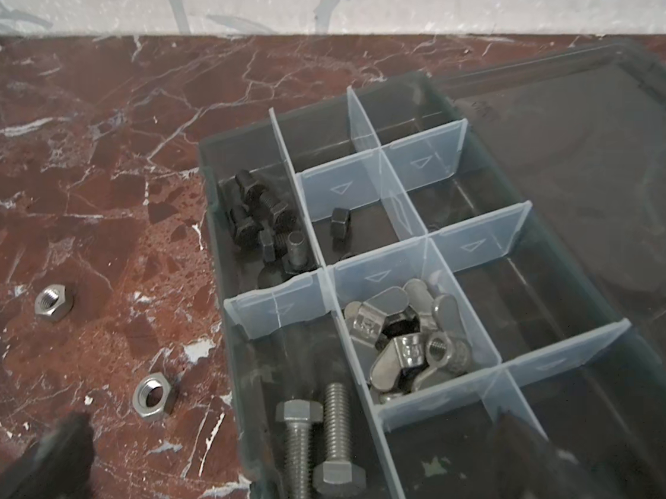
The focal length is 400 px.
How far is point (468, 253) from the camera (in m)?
0.260
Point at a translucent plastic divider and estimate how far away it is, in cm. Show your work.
Location: (422, 155)
Edges: (393, 168), (462, 145)
Size in pixels = √((462 − 393)² + (168 − 145)²) = 73 px
Physical size ≈ 5.3 cm
Depth = focal length × physical size / size in pixels = 400 × 5.3 / 73 = 29.0 cm
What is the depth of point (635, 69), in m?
0.358
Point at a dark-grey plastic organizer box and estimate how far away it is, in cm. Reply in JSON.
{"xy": [382, 150], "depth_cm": 27.5}
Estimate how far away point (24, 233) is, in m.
0.372
